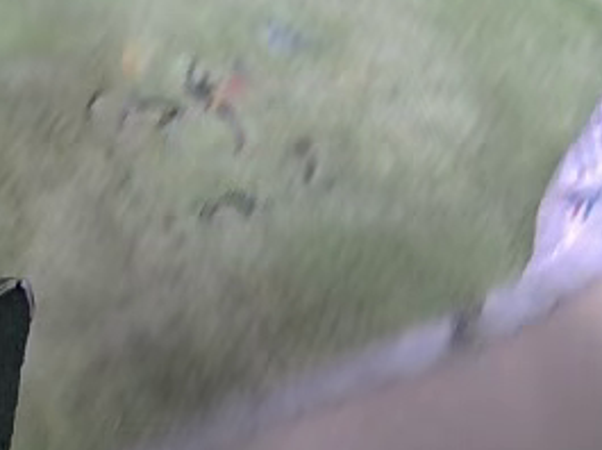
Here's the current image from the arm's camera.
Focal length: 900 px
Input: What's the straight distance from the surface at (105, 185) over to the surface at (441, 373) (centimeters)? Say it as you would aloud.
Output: Seven centimetres.
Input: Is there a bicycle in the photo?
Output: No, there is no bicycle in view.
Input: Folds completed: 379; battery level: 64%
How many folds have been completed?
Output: 379 folds
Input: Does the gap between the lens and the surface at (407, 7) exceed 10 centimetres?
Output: Yes.
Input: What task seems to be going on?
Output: It may be handling or arranging a piece of printed green fabric, though the photo is too blurry to be certain.
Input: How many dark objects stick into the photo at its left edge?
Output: There is one dark object at the left edge.
